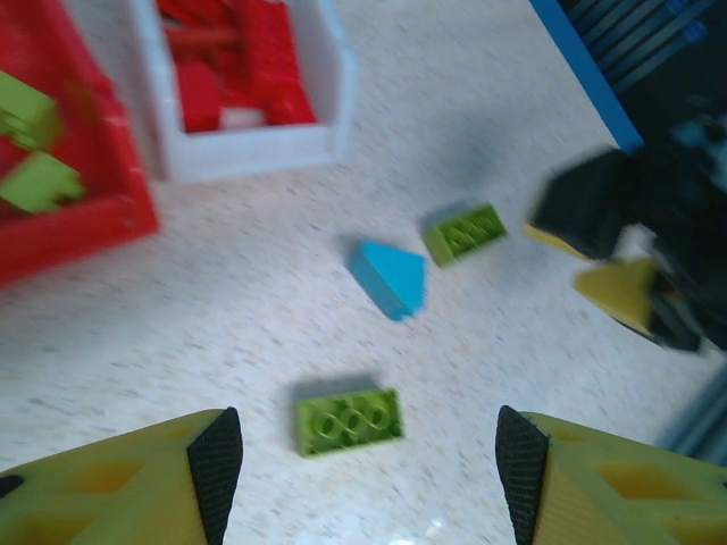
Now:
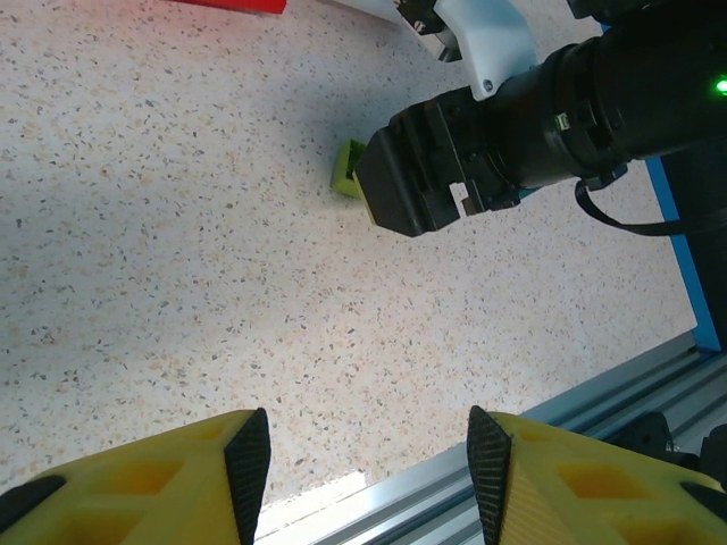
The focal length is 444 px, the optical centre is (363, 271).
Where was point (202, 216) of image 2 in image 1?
hidden
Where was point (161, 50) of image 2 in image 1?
[37, 327]
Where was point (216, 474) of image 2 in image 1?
on the gripper
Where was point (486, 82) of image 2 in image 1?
moved
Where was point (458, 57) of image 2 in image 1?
moved
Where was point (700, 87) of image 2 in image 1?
moved
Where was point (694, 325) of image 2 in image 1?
out of view
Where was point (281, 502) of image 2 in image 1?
out of view
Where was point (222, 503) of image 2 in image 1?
on the gripper
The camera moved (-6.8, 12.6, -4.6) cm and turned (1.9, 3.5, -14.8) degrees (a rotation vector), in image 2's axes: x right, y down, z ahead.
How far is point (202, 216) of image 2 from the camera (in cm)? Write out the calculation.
Same point in image 1: hidden, so can't triangulate
Estimated depth ≈ 26.0 cm
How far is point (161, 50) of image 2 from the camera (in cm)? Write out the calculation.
Same point in image 1: (37, 327)
Lens distortion: small
With the camera's turn undone = (37, 327) rotated by (-1.9, -3.5, 14.8) degrees = (-13, 252)
Parallax in y = 252 - 50 = 202 px
Pixels from centre = 252 - 271 = -19 px
Depth = (focal length × move down - pixels from centre × move ahead) / parallax = (444 × 12.6 - (-19) × (-4.6)) / 202 = (5594.4 - 87.4) / 202 = 5507 / 202 = 27.3 cm
